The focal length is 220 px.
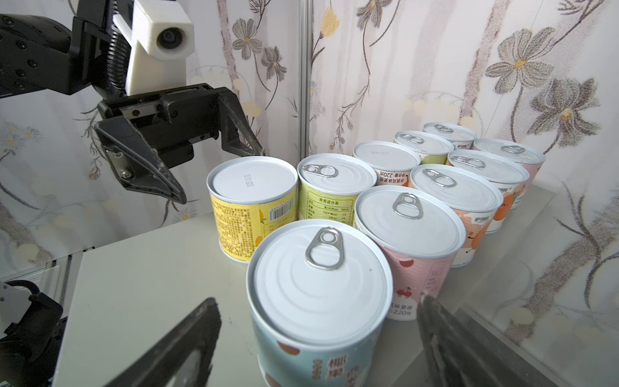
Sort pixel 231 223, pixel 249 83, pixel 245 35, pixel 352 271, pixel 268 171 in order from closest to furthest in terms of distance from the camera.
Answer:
pixel 352 271
pixel 231 223
pixel 268 171
pixel 245 35
pixel 249 83

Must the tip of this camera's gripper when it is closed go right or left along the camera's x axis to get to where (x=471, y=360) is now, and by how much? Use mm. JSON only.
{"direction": "right", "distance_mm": 44}

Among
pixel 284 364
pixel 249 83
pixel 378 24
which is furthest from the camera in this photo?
pixel 249 83

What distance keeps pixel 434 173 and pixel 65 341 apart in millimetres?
304

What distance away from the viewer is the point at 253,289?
10.6cm

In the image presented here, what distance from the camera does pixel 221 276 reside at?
7.03 inches

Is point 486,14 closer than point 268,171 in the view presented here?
No

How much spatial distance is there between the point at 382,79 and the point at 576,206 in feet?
1.55

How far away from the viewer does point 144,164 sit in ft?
0.57

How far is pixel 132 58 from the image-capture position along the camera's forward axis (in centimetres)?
17.7

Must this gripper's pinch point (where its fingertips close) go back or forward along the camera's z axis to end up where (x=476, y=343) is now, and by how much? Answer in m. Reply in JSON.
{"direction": "back", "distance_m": 0.028}

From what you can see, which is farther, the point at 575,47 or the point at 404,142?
the point at 575,47

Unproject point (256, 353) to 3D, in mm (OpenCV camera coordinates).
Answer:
(-39, 98, 137)

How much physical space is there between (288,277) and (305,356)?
0.03 meters

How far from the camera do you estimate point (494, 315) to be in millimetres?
530

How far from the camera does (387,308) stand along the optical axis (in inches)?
3.89

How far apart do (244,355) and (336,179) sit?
0.453 ft

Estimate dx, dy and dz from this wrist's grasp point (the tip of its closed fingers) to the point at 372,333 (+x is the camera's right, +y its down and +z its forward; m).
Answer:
(0.024, 0.009, -0.001)

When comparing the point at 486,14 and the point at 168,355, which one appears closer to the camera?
the point at 168,355

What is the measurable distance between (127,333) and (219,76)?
67.7cm

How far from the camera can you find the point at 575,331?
424 mm

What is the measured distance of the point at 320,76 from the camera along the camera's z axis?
30.77 inches

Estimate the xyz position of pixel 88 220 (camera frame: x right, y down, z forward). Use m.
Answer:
(-0.642, 0.090, 0.610)

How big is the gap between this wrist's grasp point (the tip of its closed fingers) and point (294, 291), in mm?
16

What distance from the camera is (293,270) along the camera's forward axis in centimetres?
11.6

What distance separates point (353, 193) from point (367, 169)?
1.99 inches

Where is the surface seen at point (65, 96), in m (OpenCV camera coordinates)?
(-0.569, -0.188, 0.492)
